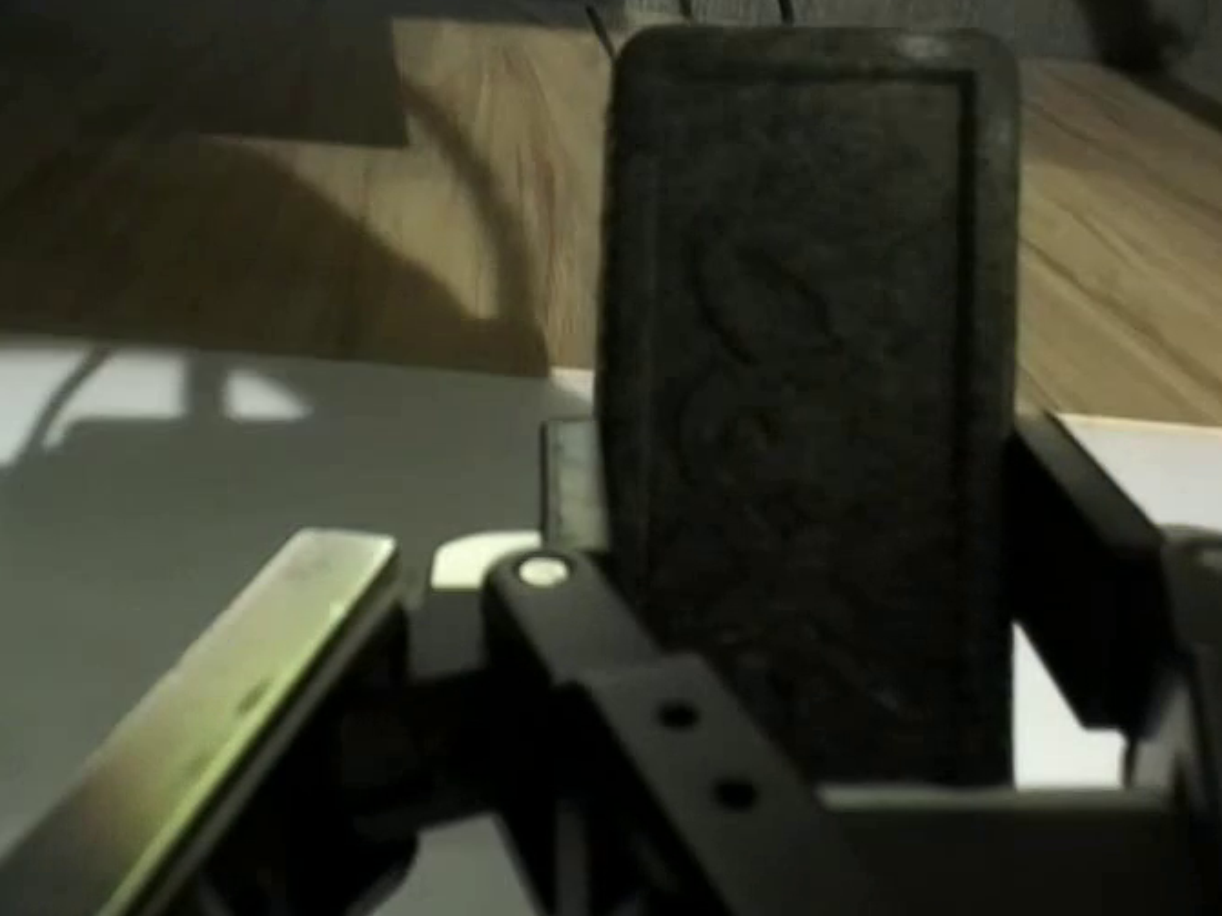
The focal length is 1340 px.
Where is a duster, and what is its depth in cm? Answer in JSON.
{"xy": [805, 310], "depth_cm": 16.2}
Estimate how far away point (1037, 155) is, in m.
1.00
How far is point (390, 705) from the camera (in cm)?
11.4
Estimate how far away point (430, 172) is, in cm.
77.6
